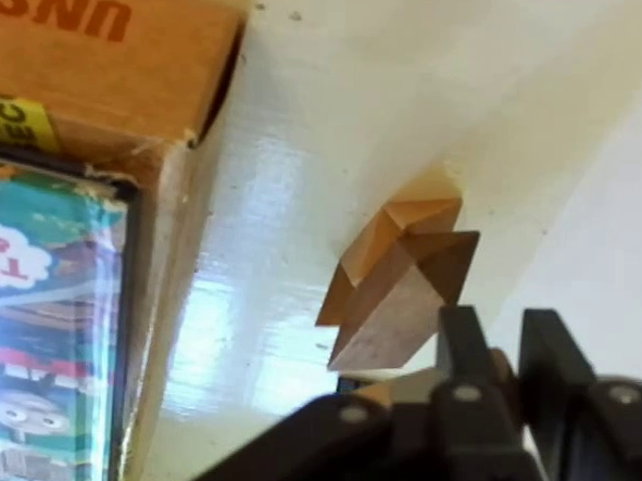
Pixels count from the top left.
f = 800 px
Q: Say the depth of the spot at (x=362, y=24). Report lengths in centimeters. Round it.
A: The depth is 21 cm.
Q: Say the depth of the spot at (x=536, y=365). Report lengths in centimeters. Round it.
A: The depth is 15 cm.
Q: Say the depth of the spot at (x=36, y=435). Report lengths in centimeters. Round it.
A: The depth is 27 cm.
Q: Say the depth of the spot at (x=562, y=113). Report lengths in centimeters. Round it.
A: The depth is 22 cm.
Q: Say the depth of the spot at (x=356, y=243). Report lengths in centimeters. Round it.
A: The depth is 27 cm.
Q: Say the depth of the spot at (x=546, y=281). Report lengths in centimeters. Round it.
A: The depth is 28 cm.
